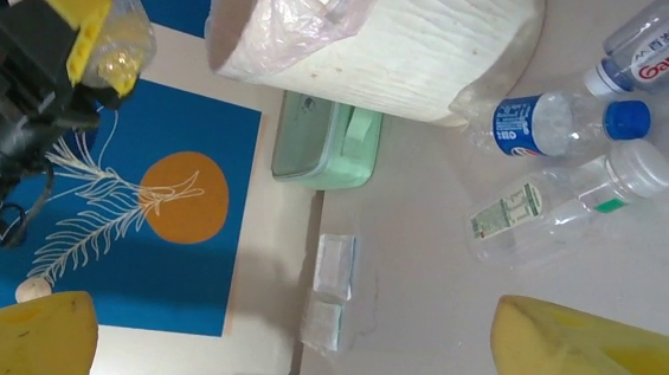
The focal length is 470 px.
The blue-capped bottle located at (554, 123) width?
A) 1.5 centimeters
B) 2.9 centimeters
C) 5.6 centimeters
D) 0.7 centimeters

C

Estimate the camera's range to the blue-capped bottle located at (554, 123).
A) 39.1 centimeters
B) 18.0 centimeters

A

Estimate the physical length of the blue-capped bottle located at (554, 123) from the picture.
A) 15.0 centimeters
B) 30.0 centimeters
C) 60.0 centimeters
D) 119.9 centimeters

A

